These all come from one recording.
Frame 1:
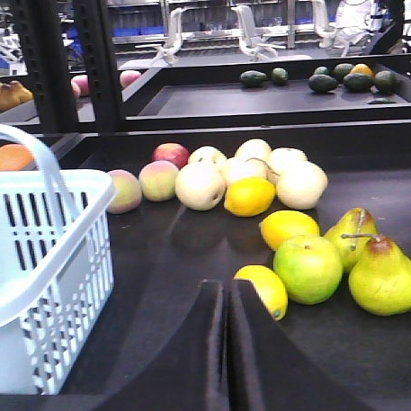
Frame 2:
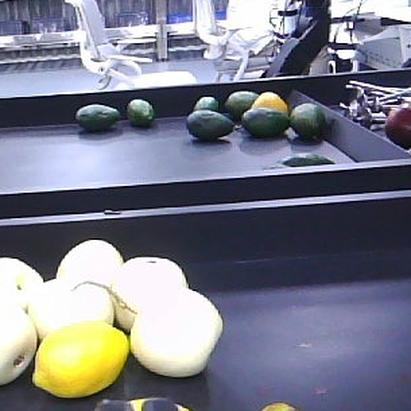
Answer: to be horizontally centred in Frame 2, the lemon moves right.
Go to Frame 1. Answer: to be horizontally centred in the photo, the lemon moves left.
